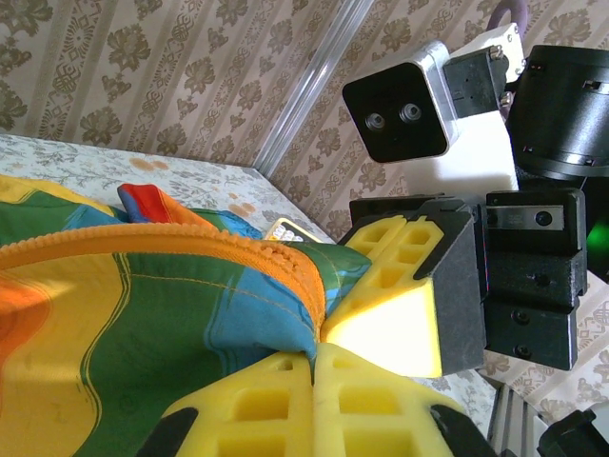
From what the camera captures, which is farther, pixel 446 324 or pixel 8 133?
pixel 8 133

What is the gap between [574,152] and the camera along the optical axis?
0.179 m

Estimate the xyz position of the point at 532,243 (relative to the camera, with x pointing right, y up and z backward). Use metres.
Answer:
(0.089, -0.006, -0.146)

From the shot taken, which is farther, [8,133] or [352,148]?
[352,148]

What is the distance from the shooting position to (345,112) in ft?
2.806

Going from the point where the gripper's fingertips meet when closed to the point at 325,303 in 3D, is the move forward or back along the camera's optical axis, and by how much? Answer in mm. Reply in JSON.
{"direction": "forward", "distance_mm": 22}

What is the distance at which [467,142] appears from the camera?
6.23 inches

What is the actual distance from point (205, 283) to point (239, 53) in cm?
72.3

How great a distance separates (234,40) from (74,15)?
27.1cm

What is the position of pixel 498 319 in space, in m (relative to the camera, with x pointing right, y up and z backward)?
(0.079, -0.037, -0.152)

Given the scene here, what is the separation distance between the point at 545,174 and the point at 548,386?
656 mm

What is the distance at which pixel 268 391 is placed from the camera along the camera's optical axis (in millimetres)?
72

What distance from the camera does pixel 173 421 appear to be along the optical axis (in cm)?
6.1

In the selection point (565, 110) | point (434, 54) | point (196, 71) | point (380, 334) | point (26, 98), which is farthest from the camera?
point (196, 71)

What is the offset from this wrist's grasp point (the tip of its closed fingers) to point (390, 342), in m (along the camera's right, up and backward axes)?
(0.024, -0.001, -0.022)

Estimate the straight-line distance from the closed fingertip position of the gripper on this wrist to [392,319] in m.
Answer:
0.032

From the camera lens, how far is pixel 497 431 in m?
0.552

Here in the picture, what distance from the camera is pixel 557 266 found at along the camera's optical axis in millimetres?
137

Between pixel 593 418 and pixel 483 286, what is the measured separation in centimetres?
35.8

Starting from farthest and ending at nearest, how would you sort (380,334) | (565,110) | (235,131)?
(235,131) > (565,110) > (380,334)

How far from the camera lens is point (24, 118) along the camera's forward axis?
0.520 meters

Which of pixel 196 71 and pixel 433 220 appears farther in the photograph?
pixel 196 71

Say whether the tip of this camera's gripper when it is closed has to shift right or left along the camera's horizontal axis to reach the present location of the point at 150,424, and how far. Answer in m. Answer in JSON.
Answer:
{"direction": "left", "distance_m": 0.041}

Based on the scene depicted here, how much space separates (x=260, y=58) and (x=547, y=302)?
74.2 centimetres

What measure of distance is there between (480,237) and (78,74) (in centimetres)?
60.4

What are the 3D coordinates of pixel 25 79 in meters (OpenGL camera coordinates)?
(-0.379, 0.200, -0.491)

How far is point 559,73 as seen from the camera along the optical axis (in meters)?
0.175
